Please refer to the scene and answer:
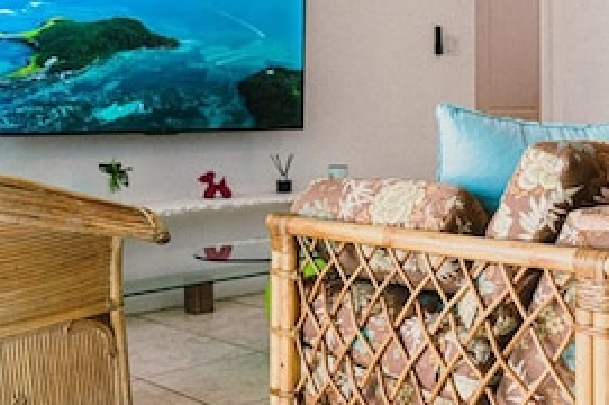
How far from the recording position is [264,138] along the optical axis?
4751 mm

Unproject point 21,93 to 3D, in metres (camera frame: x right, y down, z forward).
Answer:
(-1.07, -0.41, 3.87)

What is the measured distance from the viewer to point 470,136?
1998 mm

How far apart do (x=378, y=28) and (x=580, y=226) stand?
12.4 feet

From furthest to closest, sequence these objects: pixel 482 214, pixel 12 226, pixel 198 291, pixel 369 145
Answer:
pixel 369 145 → pixel 198 291 → pixel 12 226 → pixel 482 214

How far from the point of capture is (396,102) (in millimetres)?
5286

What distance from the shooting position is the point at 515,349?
65.5 inches

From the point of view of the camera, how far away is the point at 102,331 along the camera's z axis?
2359mm

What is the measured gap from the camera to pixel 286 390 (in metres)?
2.11

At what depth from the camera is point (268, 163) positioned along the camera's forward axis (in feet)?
15.6

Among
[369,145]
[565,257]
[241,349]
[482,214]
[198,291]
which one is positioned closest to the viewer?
[565,257]

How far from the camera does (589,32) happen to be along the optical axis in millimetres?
6113

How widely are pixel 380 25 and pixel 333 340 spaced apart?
343 cm

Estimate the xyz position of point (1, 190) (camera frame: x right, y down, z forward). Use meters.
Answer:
(-0.60, -0.02, 2.02)

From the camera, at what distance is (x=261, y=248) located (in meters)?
4.29

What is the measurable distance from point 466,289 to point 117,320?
1011 millimetres

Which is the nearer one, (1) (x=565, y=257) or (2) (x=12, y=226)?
(1) (x=565, y=257)

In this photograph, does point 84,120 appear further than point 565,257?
Yes

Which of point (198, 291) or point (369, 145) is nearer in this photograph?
point (198, 291)

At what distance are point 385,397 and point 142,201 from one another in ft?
8.65

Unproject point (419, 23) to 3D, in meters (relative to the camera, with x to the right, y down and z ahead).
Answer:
(0.64, -0.98, 5.37)

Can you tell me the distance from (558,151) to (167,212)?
273cm

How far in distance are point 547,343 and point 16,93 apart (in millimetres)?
2785
